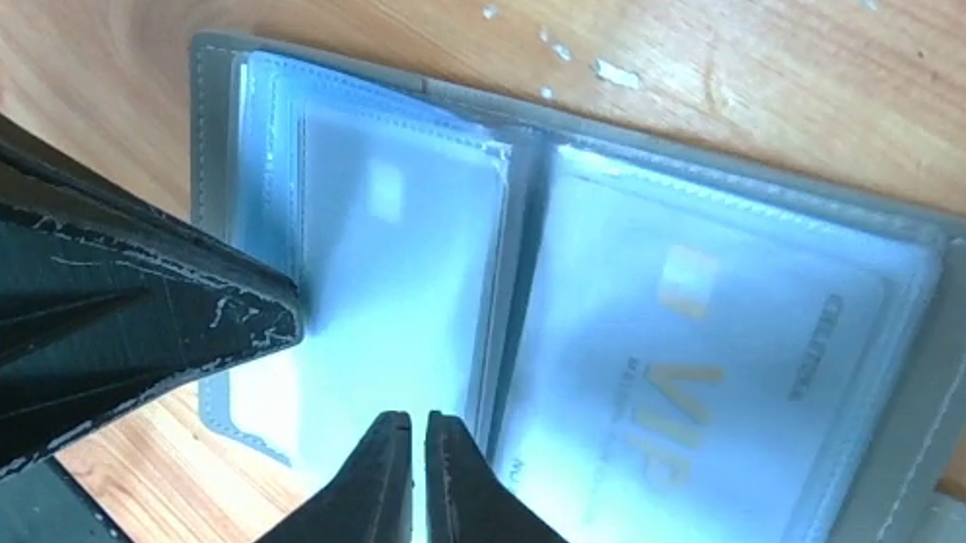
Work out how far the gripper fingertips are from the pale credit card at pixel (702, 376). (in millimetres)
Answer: The fingertips are 56 millimeters from the pale credit card at pixel (702, 376).
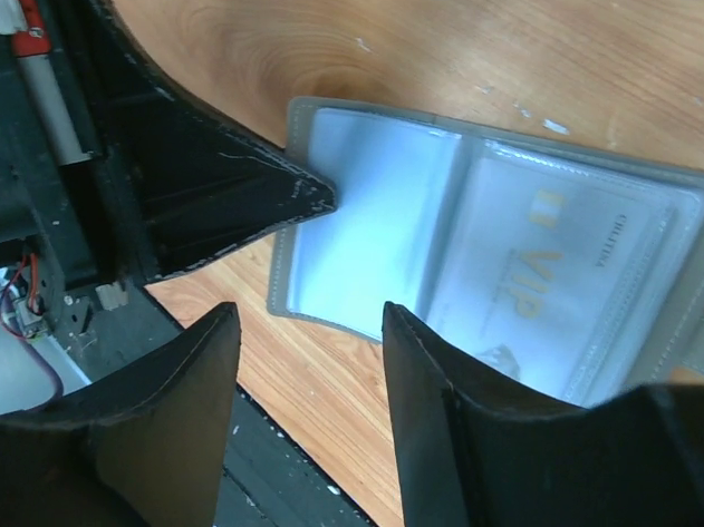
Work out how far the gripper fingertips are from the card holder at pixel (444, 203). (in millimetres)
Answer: The fingertips are 76 millimeters from the card holder at pixel (444, 203).
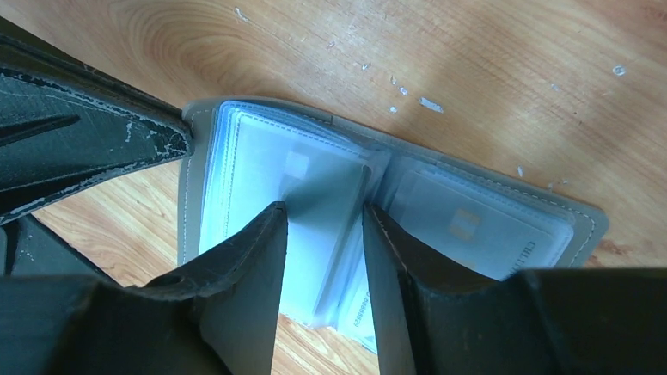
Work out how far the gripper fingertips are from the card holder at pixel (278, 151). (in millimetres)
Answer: The fingertips are 27 millimeters from the card holder at pixel (278, 151).
